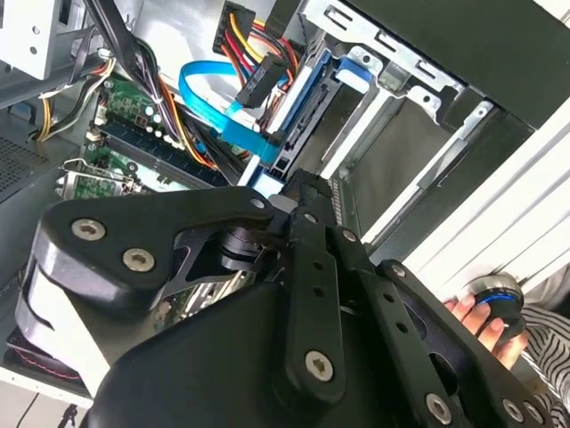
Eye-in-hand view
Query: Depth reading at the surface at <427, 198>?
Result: 18.4 centimeters
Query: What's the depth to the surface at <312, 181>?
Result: 15.7 centimeters
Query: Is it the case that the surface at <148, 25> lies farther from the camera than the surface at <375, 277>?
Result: Yes
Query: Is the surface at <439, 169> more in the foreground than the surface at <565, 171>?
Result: Yes
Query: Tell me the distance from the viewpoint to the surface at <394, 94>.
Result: 17.4 centimeters
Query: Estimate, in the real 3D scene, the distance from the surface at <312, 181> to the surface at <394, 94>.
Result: 6.3 centimeters
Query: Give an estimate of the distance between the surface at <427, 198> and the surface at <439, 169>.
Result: 1.6 centimeters
